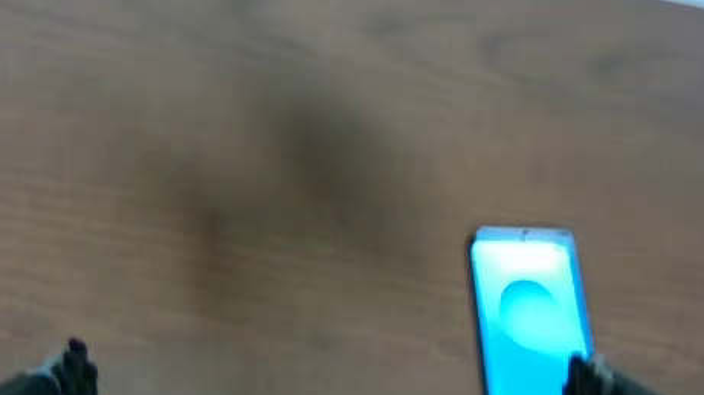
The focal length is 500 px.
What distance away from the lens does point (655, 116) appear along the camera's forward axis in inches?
16.92

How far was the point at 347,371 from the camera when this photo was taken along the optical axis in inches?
11.22

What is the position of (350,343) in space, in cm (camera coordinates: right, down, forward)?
(-0.1, 8.7, 29.2)

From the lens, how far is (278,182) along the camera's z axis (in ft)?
1.06

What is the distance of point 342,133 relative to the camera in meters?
0.35

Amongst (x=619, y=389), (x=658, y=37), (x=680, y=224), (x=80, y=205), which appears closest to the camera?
(x=619, y=389)

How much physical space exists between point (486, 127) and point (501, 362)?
6.83 inches

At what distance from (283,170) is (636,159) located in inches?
11.17

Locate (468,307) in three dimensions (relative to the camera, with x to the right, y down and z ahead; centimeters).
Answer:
(7.4, 7.1, 31.9)

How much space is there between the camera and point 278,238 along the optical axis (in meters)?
0.31

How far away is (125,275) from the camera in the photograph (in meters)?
0.28

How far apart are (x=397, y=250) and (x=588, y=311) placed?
13.8 centimetres

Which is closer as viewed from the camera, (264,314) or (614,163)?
(264,314)

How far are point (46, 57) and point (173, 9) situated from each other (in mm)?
92

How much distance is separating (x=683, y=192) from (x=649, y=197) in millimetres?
35

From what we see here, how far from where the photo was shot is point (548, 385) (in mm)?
302

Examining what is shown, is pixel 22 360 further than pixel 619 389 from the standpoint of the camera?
Yes

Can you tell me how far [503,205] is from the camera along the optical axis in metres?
0.36

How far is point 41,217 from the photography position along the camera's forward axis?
279 mm

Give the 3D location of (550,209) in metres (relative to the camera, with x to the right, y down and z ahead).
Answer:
(0.144, 0.009, 0.365)

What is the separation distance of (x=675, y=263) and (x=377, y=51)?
27.3cm

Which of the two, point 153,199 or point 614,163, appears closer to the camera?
point 153,199

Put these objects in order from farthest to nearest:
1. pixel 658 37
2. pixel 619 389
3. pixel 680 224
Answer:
pixel 658 37 → pixel 680 224 → pixel 619 389
